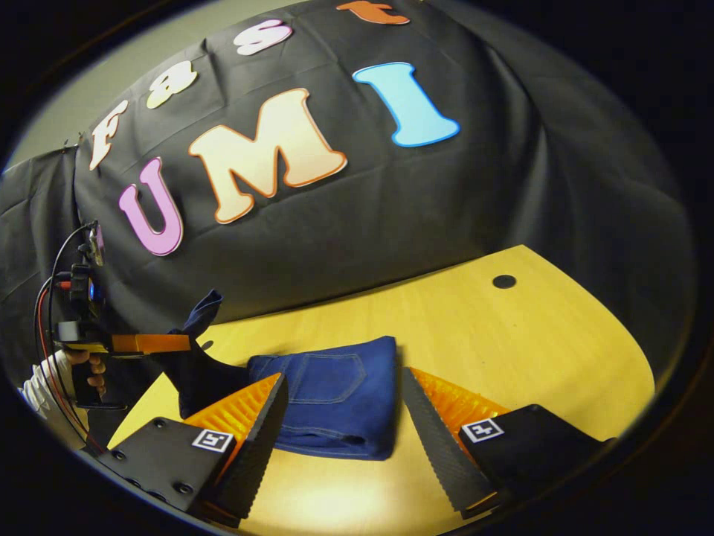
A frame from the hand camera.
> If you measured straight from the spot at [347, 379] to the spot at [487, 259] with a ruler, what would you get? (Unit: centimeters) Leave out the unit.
46.8
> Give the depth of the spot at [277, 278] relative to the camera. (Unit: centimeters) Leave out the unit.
62.6
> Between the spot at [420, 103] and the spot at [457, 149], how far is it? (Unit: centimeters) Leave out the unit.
15.5
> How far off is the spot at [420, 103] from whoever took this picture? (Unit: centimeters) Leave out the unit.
41.6
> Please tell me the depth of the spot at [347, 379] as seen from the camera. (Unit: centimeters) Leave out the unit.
32.9
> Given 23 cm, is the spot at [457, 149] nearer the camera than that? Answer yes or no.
No.
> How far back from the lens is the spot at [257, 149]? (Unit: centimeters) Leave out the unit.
48.5
